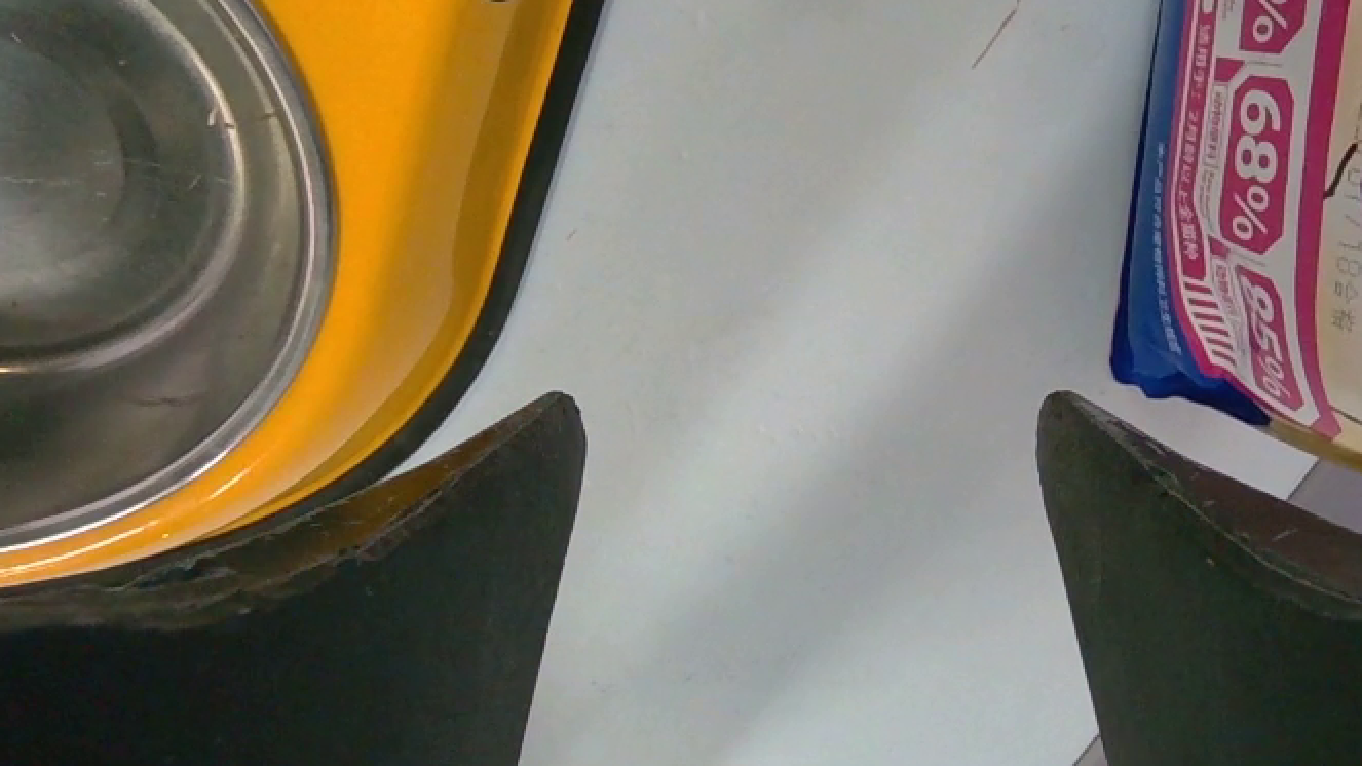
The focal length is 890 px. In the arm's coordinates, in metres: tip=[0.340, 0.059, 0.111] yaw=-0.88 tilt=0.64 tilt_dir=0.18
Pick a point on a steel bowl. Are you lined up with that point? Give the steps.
Steel bowl: at (132, 222)
Spot straight below the gripper: (678, 247)
Gap right in the picture ≈ -0.123 m
Gap up in the picture ≈ 0.021 m
Picture right, in the arm's axes = (cos(yaw), sin(yaw)) = (cos(-0.88), sin(-0.88)) = (0.637, -0.771)
Picture up, in the arm's axes = (-sin(yaw), cos(yaw)) = (0.771, 0.637)
Move = gap right × picture right + gap up × picture up = -0.123 × (0.637, -0.771) + 0.021 × (0.771, 0.637) = (-0.062, 0.108) m
Goal = tip + move = (0.340, 0.059) + (-0.062, 0.108) = (0.278, 0.167) m
Distance to move = √((-0.062)² + 0.108²) = 0.125 m
Lined up (within 0.02 m)? 0.125 ≥ 0.02, so no
